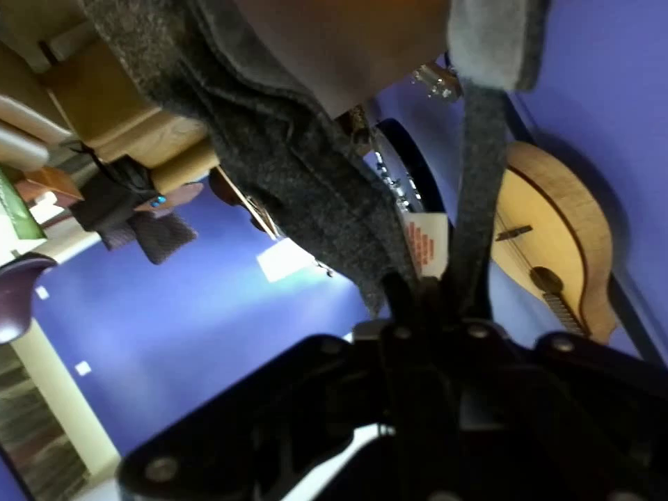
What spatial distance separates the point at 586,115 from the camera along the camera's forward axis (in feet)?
2.212

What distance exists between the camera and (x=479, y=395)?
0.111 m

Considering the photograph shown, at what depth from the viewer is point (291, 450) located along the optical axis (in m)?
0.110

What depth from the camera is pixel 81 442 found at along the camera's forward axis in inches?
201.08

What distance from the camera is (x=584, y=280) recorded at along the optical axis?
2.397ft

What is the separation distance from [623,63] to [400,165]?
0.543 meters

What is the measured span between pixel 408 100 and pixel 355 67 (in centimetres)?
63.7

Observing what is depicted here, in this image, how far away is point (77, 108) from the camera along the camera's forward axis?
2303 mm

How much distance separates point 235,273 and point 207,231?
0.456 metres

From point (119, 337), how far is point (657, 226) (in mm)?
4742

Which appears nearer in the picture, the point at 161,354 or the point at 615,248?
the point at 615,248

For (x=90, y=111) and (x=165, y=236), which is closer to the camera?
(x=90, y=111)

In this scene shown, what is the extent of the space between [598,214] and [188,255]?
13.847 feet

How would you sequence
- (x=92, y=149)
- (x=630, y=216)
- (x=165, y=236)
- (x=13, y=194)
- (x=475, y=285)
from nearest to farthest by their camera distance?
(x=475, y=285) < (x=630, y=216) < (x=13, y=194) < (x=92, y=149) < (x=165, y=236)

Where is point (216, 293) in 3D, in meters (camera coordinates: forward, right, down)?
(4.563, -1.066, 0.387)

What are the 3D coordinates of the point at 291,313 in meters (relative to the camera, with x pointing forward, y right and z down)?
(4.519, -0.378, 0.561)

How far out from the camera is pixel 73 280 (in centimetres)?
469.6

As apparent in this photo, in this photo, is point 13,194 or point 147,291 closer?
point 13,194

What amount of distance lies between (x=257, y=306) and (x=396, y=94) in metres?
3.617

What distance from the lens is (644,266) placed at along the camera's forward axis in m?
0.736

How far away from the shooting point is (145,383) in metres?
4.664

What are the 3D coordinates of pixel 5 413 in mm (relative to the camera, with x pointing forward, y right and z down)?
(4764, -3131, 1558)

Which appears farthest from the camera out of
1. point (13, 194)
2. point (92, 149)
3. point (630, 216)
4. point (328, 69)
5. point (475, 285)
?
point (92, 149)
